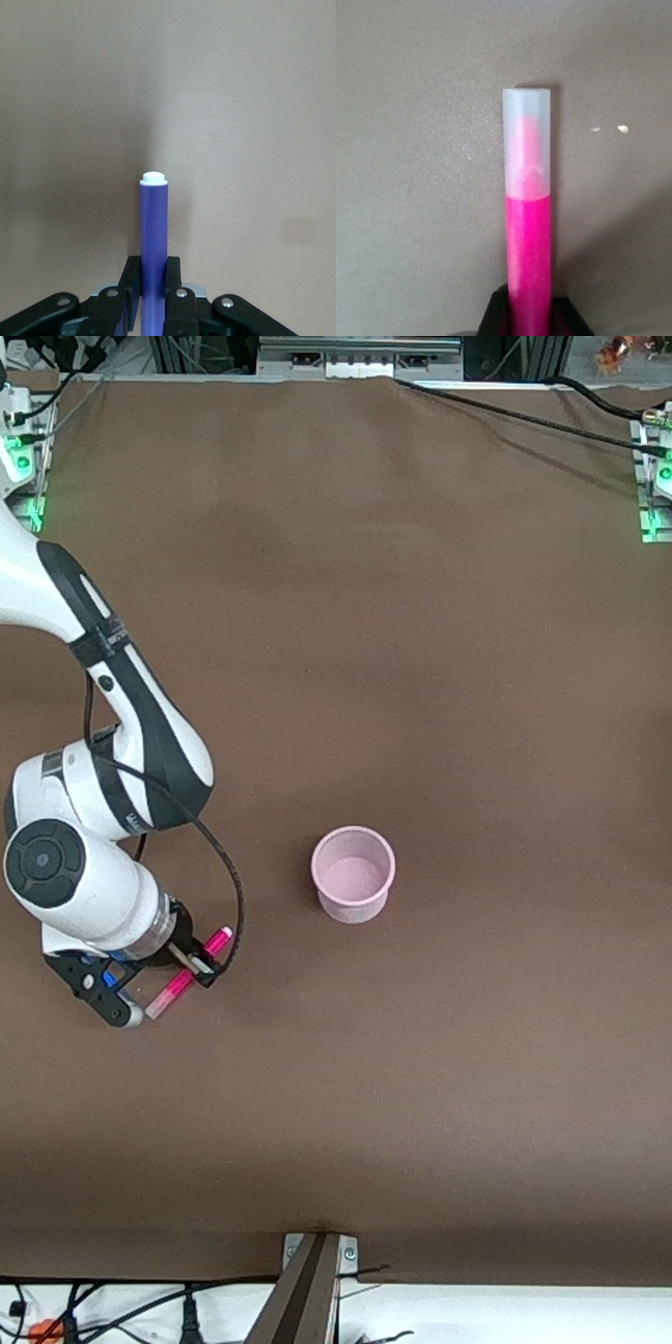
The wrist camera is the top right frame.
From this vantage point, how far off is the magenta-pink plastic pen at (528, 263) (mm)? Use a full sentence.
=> The distance between the lens and the magenta-pink plastic pen at (528, 263) is 141 millimeters.
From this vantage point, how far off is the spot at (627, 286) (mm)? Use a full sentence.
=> The distance between the lens and the spot at (627, 286) is 142 millimeters.
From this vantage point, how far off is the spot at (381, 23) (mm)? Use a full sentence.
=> The distance between the lens and the spot at (381, 23) is 149 millimeters.
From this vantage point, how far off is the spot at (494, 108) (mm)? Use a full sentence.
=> The distance between the lens and the spot at (494, 108) is 143 millimeters.
